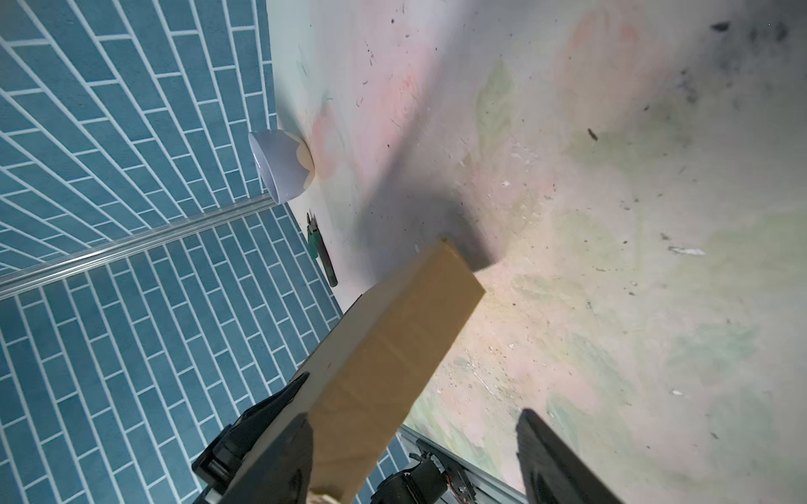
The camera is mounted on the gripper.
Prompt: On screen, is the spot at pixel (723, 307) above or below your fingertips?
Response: above

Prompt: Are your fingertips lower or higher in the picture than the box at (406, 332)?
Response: lower

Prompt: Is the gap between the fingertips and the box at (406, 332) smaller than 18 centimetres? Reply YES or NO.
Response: YES

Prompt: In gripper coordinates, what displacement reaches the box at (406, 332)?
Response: left by 0.1 centimetres, down by 3.6 centimetres, forward by 8.9 centimetres

